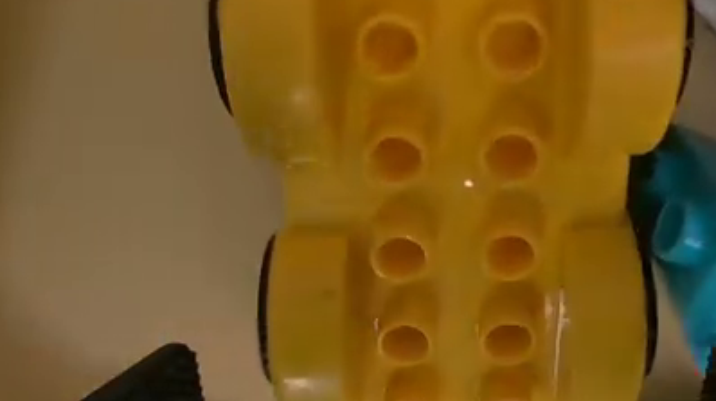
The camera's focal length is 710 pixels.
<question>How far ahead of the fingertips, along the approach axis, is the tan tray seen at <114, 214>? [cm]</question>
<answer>Roughly 4.2 cm.</answer>
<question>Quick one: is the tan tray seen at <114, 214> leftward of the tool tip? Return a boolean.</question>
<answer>True</answer>
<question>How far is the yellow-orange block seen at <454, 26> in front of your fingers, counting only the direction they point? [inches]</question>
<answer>Roughly 0.5 in.</answer>
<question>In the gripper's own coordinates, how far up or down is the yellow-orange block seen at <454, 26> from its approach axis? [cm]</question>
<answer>Up: 4.5 cm.</answer>
